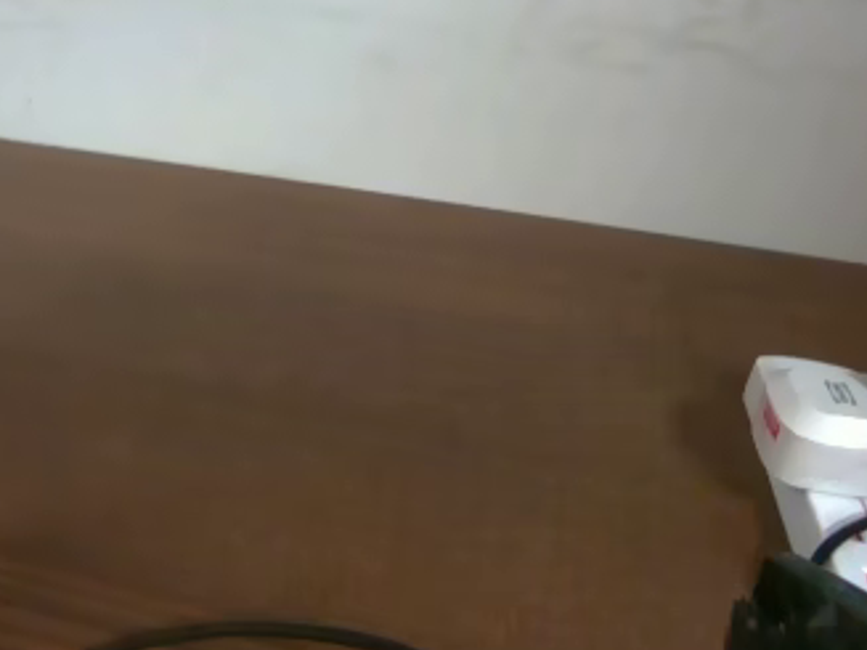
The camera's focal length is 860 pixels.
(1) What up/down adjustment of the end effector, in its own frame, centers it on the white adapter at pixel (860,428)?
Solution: Down by 11.9 centimetres.
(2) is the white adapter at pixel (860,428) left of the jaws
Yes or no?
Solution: No.
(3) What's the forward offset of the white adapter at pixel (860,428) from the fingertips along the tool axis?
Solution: About 20.3 centimetres.
